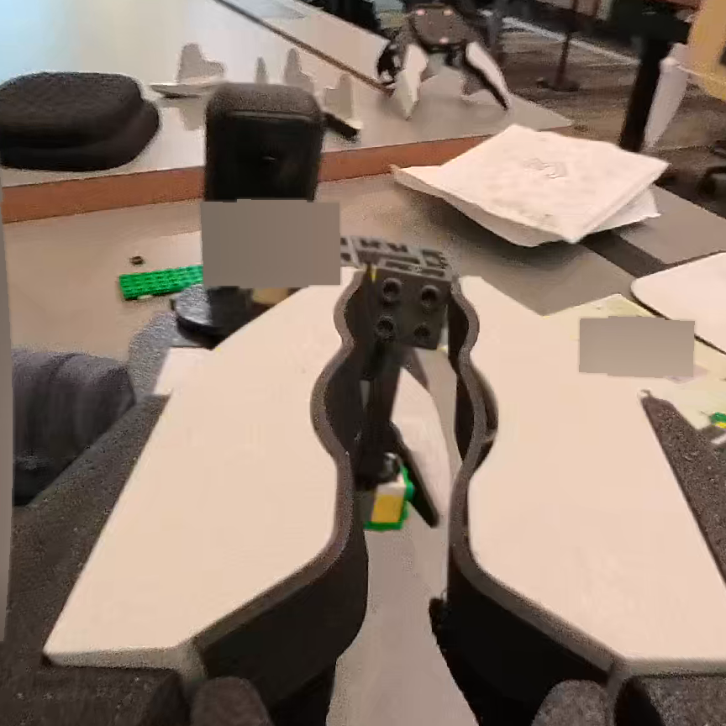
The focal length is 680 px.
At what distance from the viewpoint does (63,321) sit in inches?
18.34

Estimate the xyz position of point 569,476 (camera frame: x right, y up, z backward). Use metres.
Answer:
(0.025, -0.013, -0.081)

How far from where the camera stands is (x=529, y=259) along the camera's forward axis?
57.5 cm

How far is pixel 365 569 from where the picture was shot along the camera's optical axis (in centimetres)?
8.3

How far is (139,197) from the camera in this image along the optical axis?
61.2 centimetres

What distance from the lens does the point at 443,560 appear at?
32.2 centimetres

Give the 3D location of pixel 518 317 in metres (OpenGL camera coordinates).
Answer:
(0.026, 0.008, -0.110)

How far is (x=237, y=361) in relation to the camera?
102 mm

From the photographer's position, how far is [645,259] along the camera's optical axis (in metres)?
0.59

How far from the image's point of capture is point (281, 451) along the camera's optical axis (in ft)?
0.28

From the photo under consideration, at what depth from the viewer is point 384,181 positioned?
2.289ft
